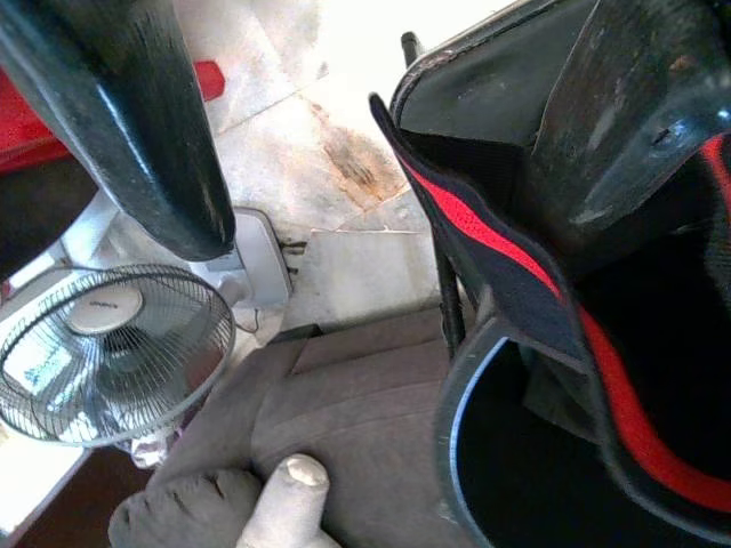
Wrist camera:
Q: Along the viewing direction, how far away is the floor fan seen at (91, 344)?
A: ~65.8 cm
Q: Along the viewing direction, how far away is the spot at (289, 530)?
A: ~62.9 cm
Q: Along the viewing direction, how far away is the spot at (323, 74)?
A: ~75.3 cm
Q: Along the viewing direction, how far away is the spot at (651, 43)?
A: ~6.3 cm
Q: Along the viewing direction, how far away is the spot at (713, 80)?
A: ~6.2 cm
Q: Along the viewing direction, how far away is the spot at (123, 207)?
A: ~6.6 cm
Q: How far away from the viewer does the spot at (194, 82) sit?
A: ~6.7 cm
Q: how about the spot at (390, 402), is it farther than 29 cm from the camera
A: yes
